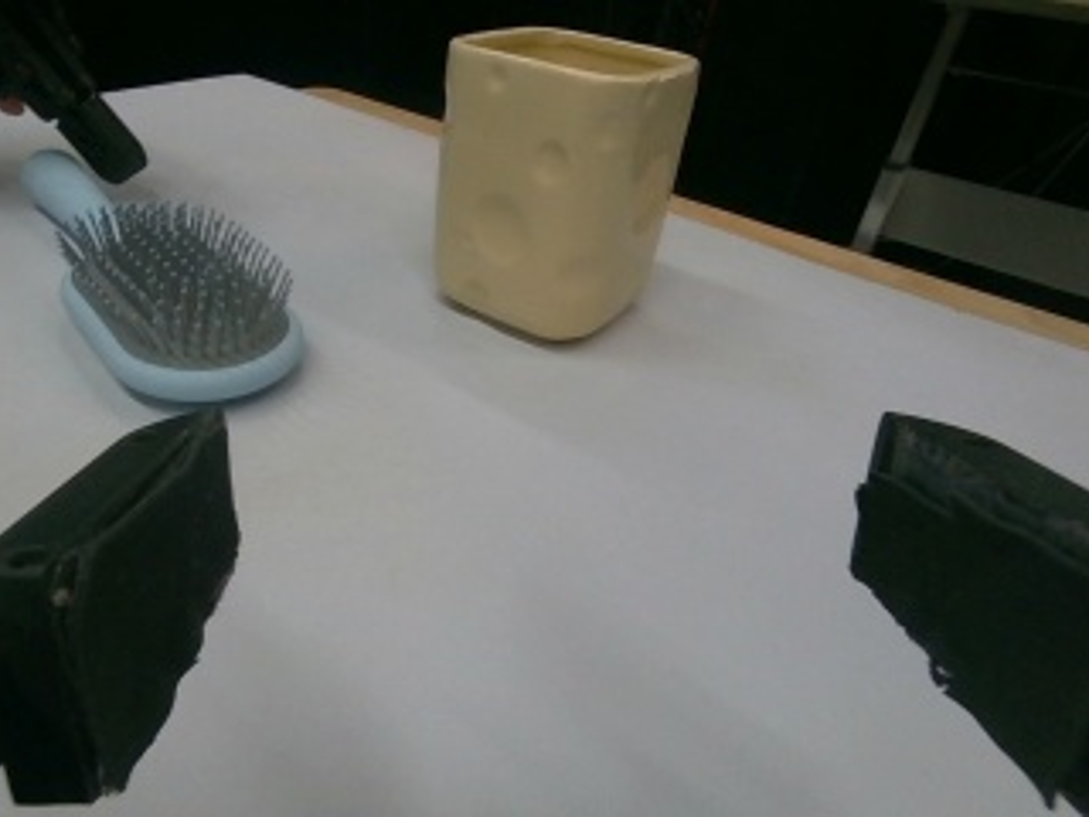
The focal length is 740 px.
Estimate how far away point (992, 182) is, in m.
1.569
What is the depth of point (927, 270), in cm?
170.3
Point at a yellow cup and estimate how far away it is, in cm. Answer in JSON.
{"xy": [566, 175], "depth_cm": 27.5}
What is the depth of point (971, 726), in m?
0.185
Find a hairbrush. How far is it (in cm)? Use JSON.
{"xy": [178, 287], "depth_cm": 26.5}
